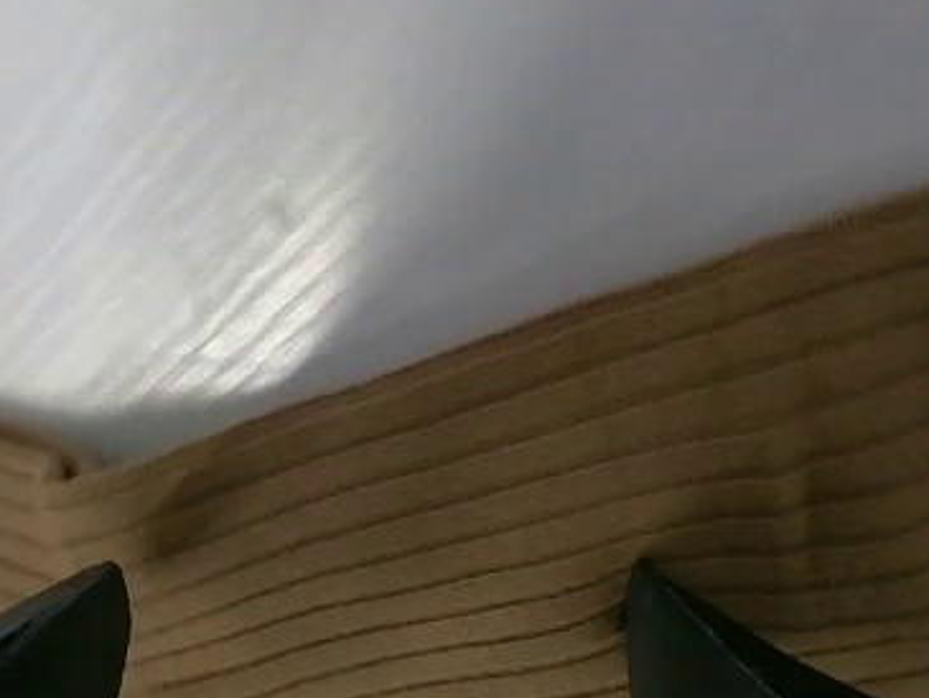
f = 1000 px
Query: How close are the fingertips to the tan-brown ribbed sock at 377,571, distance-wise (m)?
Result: 0.004 meters
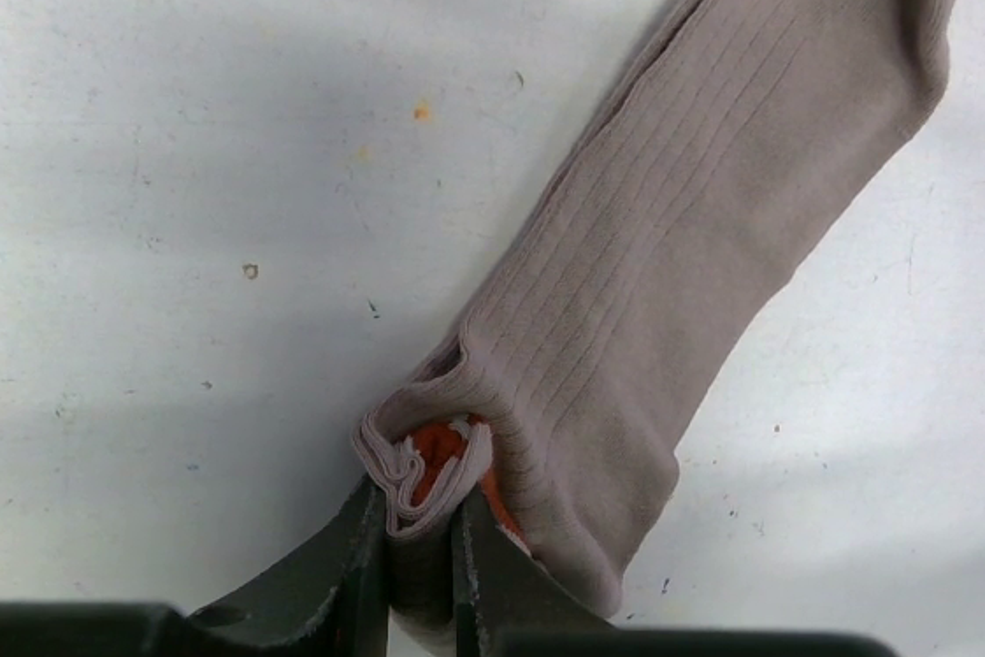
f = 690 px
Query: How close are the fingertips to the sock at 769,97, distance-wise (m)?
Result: 0.126 meters
